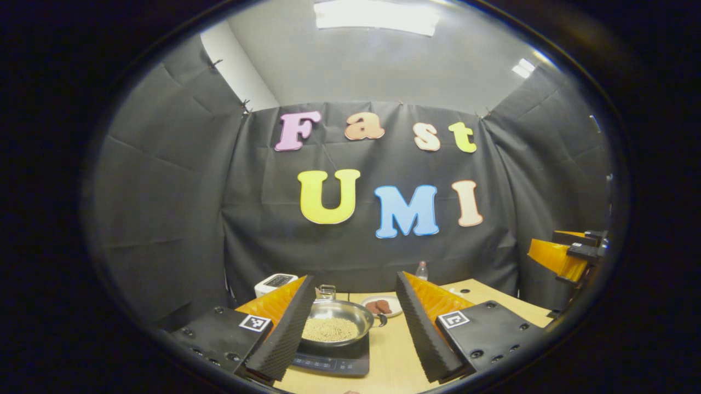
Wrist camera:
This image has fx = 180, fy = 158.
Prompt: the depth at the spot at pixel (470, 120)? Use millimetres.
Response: 1082 mm, roughly.

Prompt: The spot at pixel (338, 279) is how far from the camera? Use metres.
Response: The spot at pixel (338, 279) sits about 0.851 m away.

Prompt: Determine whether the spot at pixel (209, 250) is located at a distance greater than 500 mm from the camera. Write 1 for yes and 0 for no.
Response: 1

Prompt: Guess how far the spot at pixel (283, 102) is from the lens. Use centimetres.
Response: The depth is 215.6 cm.

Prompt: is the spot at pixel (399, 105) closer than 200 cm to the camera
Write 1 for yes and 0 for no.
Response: 1

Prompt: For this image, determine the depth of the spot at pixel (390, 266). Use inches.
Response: 33.6 in or so.

